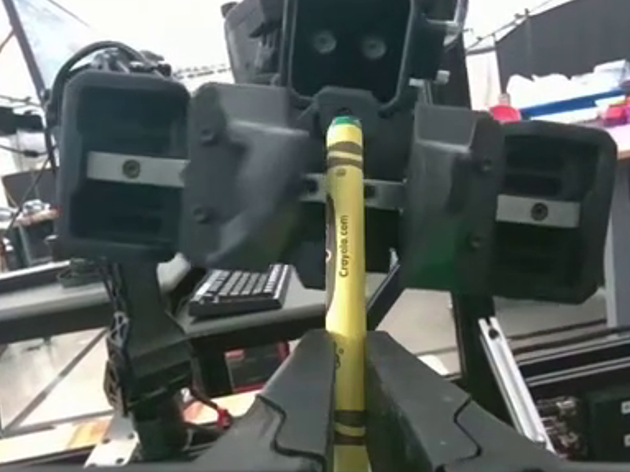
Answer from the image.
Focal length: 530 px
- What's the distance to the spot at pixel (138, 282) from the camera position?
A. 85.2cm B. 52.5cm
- B.
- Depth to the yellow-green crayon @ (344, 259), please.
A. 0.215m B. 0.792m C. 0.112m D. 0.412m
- C.
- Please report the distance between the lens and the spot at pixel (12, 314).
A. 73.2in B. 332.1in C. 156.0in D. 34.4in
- D.
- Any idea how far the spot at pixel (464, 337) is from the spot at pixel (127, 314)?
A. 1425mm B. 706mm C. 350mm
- C.
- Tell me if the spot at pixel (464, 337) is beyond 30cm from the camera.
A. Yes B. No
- A.
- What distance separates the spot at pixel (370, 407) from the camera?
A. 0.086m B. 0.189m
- A.
